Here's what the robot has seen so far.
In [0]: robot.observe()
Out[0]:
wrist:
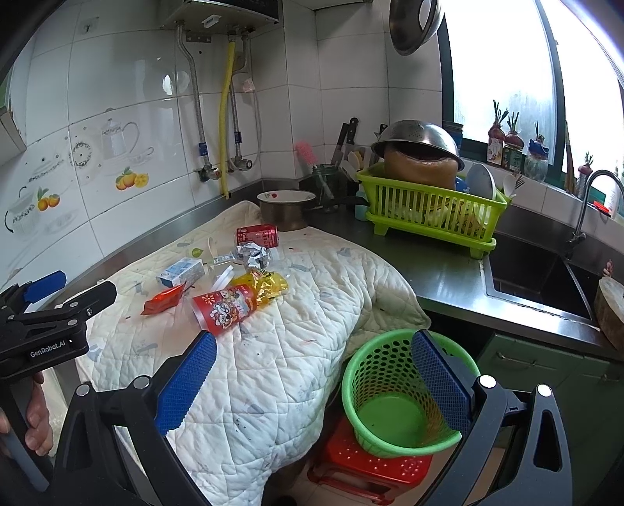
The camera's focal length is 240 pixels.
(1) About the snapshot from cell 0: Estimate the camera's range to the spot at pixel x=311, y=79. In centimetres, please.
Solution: approximately 72.1 cm
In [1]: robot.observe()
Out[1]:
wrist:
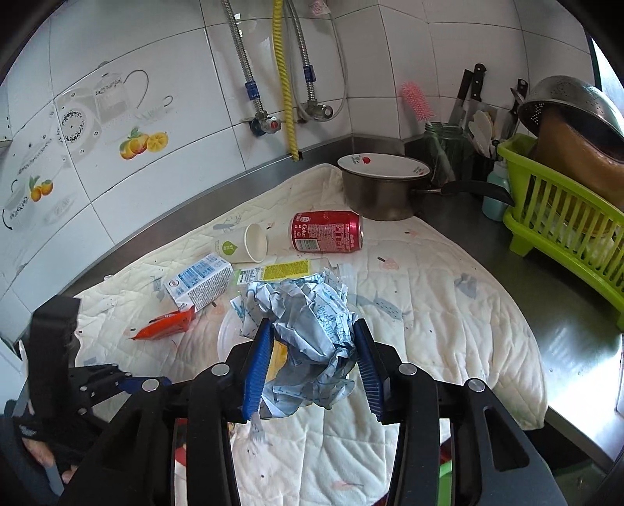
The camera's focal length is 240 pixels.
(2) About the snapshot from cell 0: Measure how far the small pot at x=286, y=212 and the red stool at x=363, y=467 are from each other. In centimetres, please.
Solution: approximately 72.1 cm
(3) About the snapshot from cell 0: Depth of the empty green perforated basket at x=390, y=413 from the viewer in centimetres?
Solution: approximately 52.3 cm
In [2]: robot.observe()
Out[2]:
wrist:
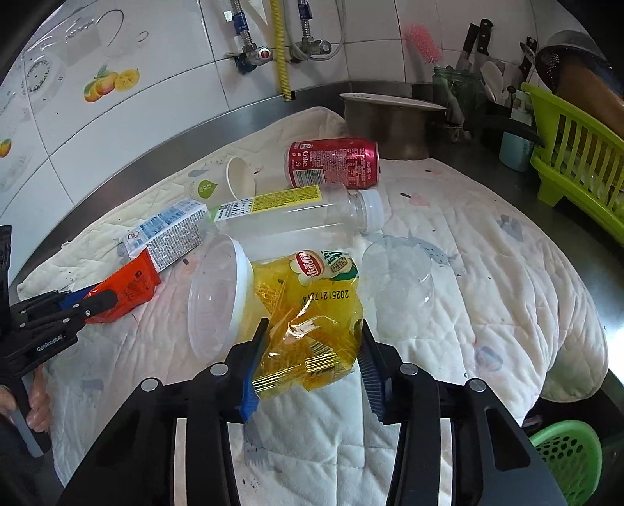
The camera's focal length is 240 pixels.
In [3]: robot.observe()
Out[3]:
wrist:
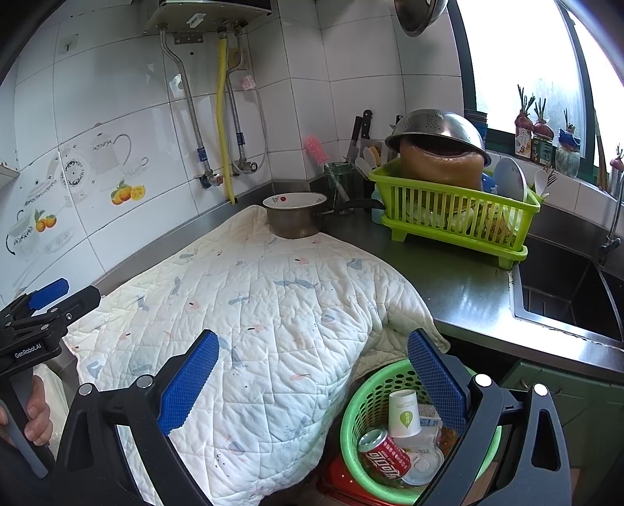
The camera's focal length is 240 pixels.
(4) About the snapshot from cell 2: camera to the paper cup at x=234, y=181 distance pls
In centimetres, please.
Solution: approximately 27.6 cm
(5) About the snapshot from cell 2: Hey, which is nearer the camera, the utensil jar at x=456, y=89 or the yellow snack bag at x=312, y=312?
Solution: the yellow snack bag
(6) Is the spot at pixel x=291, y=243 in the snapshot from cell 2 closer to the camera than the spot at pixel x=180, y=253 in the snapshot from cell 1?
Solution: yep
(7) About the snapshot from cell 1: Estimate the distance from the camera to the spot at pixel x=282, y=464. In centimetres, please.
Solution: approximately 17.2 cm
